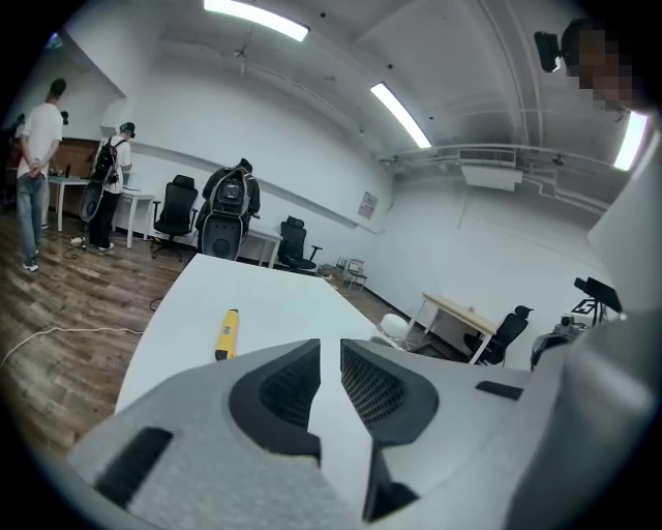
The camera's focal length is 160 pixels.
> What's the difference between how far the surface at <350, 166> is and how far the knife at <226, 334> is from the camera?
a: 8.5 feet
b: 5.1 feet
a
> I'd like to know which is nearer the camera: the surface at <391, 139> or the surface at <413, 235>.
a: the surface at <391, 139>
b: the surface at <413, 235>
a
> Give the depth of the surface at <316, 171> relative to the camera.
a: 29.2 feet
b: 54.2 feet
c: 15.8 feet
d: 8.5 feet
d
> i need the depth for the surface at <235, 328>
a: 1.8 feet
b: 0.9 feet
b
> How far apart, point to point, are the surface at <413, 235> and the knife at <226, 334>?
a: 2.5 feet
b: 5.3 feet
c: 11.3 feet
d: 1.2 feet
c
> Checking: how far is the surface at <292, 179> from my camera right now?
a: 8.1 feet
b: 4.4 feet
a
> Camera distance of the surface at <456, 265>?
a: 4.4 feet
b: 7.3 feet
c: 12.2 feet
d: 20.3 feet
b
